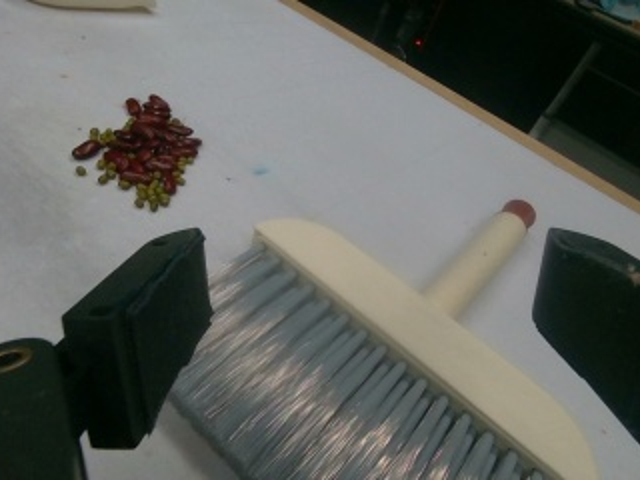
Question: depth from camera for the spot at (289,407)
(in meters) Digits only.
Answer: 0.145

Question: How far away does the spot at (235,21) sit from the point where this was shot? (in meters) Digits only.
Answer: 0.433

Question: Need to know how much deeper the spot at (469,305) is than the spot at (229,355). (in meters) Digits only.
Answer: 0.070

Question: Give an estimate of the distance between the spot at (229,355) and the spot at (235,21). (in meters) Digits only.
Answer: 0.384

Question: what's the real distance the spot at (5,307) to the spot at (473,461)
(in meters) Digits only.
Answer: 0.171

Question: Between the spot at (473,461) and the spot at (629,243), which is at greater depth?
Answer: spot at (629,243)

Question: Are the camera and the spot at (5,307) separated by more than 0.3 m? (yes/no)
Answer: no

